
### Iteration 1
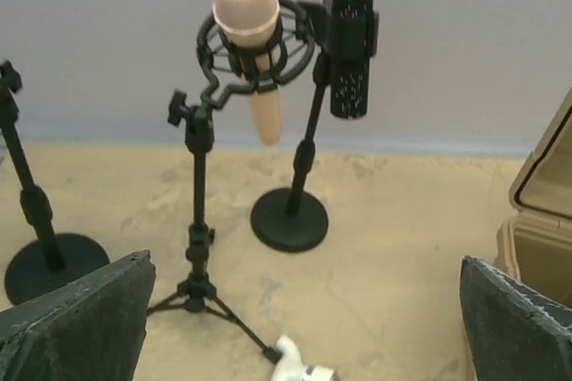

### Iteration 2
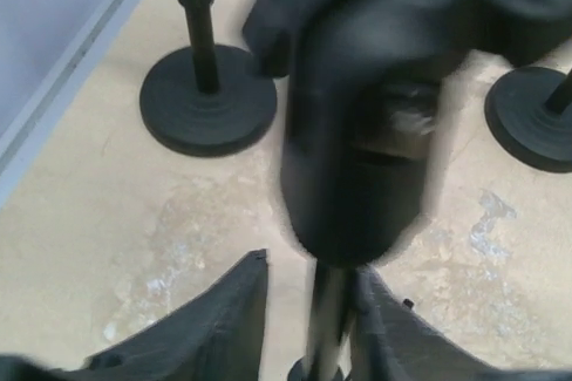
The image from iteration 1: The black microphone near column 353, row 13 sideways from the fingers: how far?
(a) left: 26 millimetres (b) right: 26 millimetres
(b)

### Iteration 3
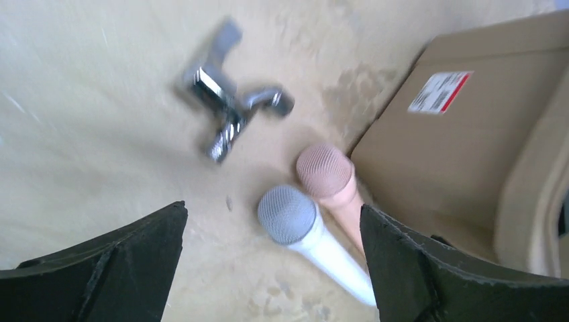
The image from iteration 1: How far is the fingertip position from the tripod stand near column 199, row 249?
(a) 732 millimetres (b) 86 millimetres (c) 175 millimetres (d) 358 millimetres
(d)
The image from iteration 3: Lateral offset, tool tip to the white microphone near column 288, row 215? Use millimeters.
right: 8 millimetres
